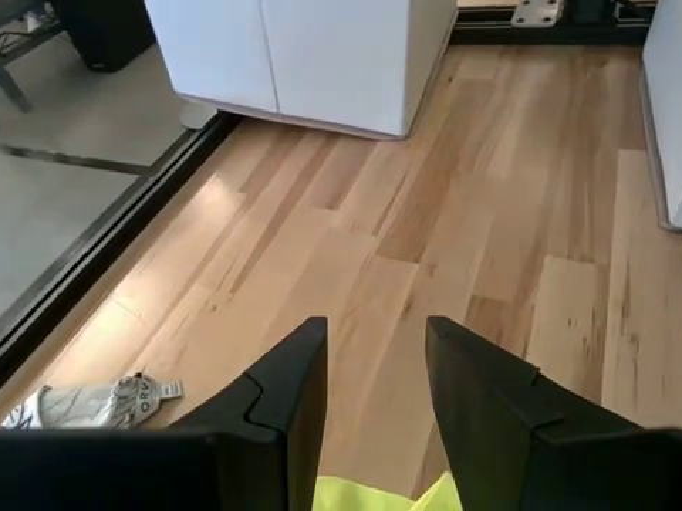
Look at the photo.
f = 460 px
[request] lateral offset of the patterned grey-white cloth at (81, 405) from the end effector's fingertips. Answer in a sentence.
[reply] Seen from the wrist camera, the patterned grey-white cloth is offset from the fingertips by 195 mm left.
[request] Determine the axial distance between the fingertips and the patterned grey-white cloth. Answer in a sentence.
[reply] Depth-wise, along the approach, the patterned grey-white cloth lies in front of the fingers by 173 mm.
[request] From the gripper's perspective, how far above or below its aim is the patterned grey-white cloth? Answer in a sentence.
[reply] Aligning the fingers with the patterned grey-white cloth, as seen in the wrist camera, takes a vertical move of 153 mm down.
